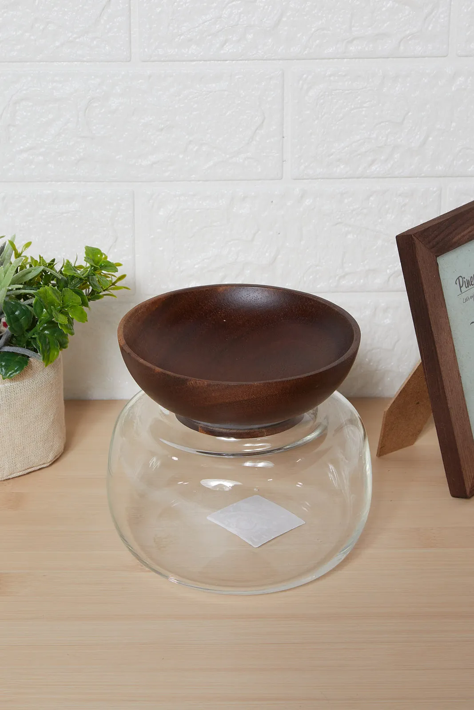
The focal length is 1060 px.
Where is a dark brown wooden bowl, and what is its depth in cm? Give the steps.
Location: (237, 354)
Edges: (122, 354), (355, 356)
Apparent size = √((355 - 122)² + (356 - 354)²) = 233 px
Real size ≈ 14.9 cm
Distance from the camera = focal length · real size / apparent size = 1060 · 14.9 / 233 = 67.8 cm
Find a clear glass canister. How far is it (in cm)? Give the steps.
Location: (239, 496)
Edges: (109, 496), (369, 498)
Apparent size = √((369 - 109)² + (498 - 496)²) = 260 px
Real size ≈ 16.1 cm
Distance from the camera = focal length · real size / apparent size = 1060 · 16.1 / 260 = 65.6 cm
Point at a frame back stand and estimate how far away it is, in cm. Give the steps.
Location: (405, 414)
Edges: (384, 455), (422, 365)
Apparent size = √((422 - 384)² + (455 - 365)²) = 98 px
Real size ≈ 6.7 cm
Distance from the camera = focal length · real size / apparent size = 1060 · 6.7 / 98 = 72.5 cm
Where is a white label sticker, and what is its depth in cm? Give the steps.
Location: (256, 520)
Edges: (207, 517), (303, 523)
Apparent size = √((303 - 207)² + (523 - 517)²) = 96 px
Real size ≈ 6.0 cm
Distance from the camera = focal length · real size / apparent size = 1060 · 6.0 / 96 = 66.2 cm
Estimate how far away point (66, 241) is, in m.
0.78
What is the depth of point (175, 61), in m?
0.74
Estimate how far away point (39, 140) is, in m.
0.75
